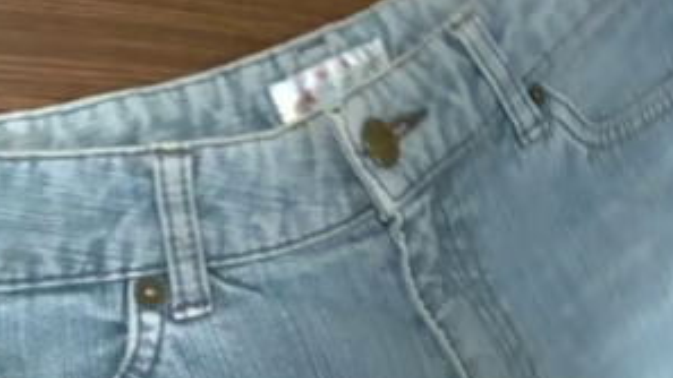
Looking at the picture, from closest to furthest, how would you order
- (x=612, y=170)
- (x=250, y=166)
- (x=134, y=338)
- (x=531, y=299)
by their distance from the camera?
(x=134, y=338)
(x=250, y=166)
(x=531, y=299)
(x=612, y=170)

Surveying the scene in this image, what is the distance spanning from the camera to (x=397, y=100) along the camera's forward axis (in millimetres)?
272

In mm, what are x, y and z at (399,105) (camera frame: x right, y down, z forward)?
(22, -29, 272)

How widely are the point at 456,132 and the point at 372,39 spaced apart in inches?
1.79

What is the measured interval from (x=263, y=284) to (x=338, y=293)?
0.089 feet

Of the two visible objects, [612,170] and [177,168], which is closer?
[177,168]

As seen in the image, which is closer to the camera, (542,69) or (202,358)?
(202,358)

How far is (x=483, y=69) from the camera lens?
0.288 m

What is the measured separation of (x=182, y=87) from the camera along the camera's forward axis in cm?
24.2

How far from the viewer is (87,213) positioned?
0.716ft

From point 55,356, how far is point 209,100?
0.096 meters

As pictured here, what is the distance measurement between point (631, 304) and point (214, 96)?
18.2cm

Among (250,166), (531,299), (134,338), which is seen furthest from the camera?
(531,299)

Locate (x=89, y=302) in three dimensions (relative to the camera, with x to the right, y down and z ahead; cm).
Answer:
(-7.5, 3.4, 21.5)

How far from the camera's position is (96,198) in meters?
0.221

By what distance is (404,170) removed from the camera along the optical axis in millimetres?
267

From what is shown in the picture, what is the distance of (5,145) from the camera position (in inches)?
8.44

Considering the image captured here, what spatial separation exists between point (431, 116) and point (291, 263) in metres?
0.077

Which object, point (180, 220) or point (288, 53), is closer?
point (180, 220)

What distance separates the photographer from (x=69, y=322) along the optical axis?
0.693 ft

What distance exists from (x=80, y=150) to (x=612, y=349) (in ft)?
0.698

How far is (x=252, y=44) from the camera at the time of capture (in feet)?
0.837

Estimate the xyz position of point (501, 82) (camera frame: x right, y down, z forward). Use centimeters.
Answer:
(6.1, -3.9, 29.0)
